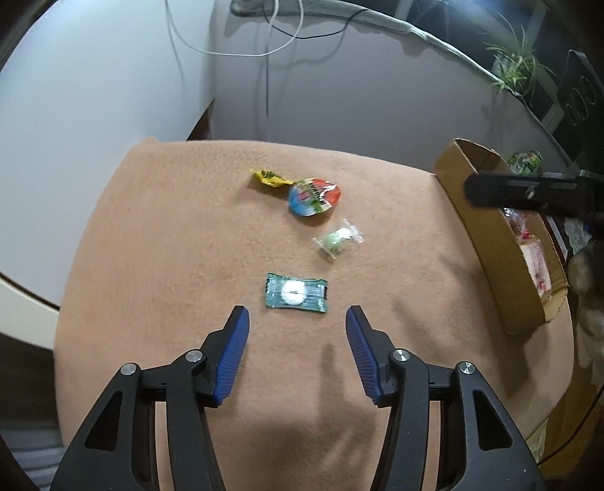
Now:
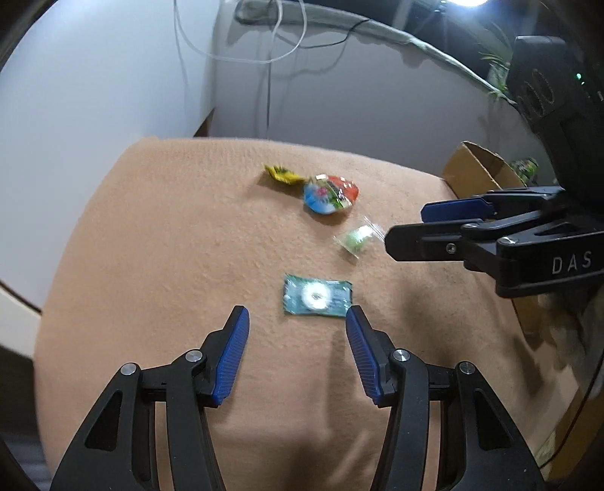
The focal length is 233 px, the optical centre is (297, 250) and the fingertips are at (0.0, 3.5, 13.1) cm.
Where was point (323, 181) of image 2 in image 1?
[306, 185]
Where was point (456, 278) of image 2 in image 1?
[433, 276]
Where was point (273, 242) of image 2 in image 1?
[260, 243]
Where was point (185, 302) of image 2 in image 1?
[182, 299]
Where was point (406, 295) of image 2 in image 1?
[380, 292]
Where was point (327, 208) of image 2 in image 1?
[309, 211]
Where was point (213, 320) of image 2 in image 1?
[207, 313]
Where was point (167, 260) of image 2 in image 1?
[166, 261]
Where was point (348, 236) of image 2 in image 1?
[327, 237]
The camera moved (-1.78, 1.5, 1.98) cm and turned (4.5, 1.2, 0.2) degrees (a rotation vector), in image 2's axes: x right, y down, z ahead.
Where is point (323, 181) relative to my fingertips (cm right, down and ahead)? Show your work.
In image 1: (306, 185)
Lens distortion: small
Corrected for the turn = (306, 185) rotated by (-4.5, -1.2, -0.2) degrees = (301, 204)
Parallax in y = 204 - 181 = 23 px
Pixels from centre = 204 - 250 = -46 px
Depth = (focal length * move down - pixels from centre * move ahead) / parallax = (233 * 1.5 - (-46) * 1.98) / 23 = (349.5 - (-91.08)) / 23 = 440.58 / 23 = 19.2 cm
Right of the camera: about 2.2 cm
Down from the camera: about -5.9 cm
From the fingertips = (right, down, depth) - fingertips = (2.2, -5.9, 19.2) - (0.0, 3.5, 13.1) = (2.2, -9.4, 6.1) cm
Between the fingers? no
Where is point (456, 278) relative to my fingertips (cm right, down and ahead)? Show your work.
In image 1: (433, 276)
Lens distortion: too large to triangulate
Estimated depth: about 17.9 cm
Right of the camera: about 14.8 cm
Down from the camera: about 2.6 cm
From the fingertips = (right, down, depth) - fingertips = (14.8, 2.6, 17.9) - (0.0, 3.5, 13.1) = (14.8, -0.9, 4.8) cm
Between the fingers? no
